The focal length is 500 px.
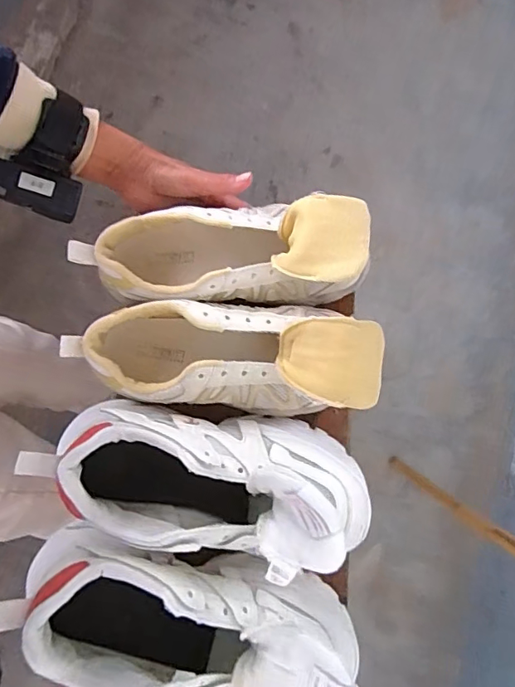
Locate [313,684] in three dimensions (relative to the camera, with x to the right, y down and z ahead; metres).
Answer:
(0.036, 0.205, 0.321)

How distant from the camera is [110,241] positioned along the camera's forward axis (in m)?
0.41

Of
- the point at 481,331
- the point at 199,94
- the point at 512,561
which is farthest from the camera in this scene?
the point at 199,94

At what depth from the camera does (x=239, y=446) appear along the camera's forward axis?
392 millimetres

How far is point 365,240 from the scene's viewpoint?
37.7 centimetres

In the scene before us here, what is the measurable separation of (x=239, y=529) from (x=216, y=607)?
0.162 feet

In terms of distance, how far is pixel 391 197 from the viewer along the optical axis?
1.03m

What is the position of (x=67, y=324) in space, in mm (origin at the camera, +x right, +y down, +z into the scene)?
(-391, -44, 1089)

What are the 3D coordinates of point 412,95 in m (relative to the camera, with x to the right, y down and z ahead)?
(0.376, -0.604, 1.134)

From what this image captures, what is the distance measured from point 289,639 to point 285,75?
3.746ft

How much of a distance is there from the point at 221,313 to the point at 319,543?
177 mm

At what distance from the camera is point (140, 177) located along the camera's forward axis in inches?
17.61

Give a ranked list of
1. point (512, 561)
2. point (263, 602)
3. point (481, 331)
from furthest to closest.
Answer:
point (481, 331) → point (512, 561) → point (263, 602)

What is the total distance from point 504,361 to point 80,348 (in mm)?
857

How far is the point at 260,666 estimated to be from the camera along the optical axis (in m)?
0.36

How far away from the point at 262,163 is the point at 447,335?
0.54m

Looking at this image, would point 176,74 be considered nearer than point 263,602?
No

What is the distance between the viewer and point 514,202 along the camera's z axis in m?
1.01

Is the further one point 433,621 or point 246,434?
point 433,621

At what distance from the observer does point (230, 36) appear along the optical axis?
1.13 metres

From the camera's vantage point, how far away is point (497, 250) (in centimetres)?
98.6

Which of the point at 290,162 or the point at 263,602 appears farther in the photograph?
the point at 290,162

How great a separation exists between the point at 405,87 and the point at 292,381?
1042 mm
